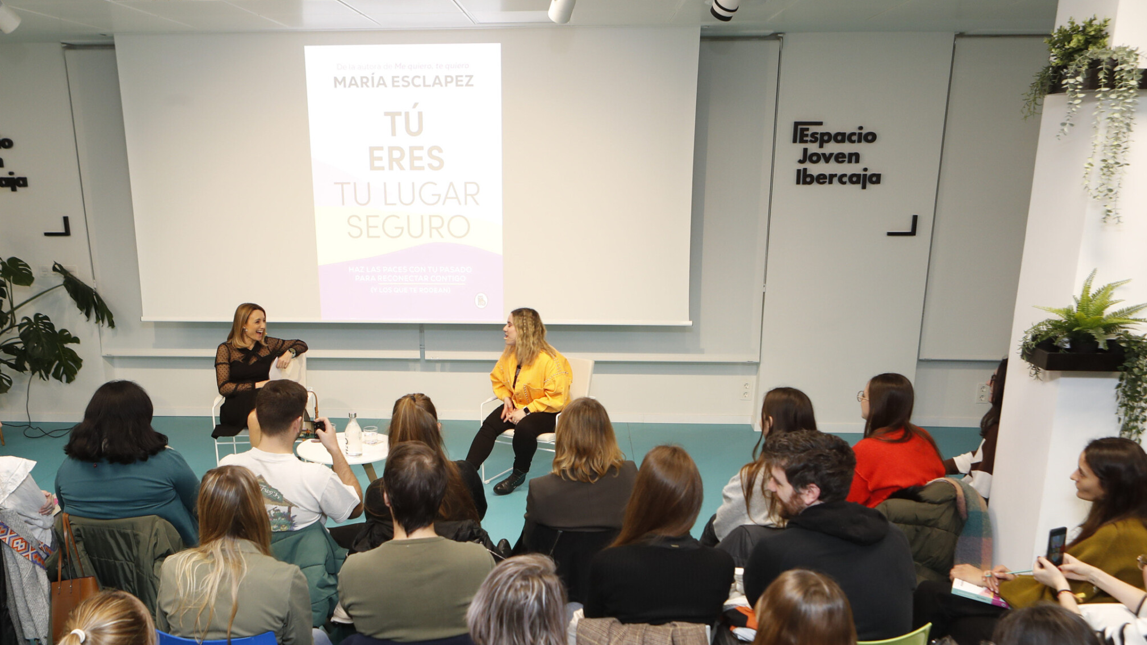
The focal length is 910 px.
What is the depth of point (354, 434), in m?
4.79
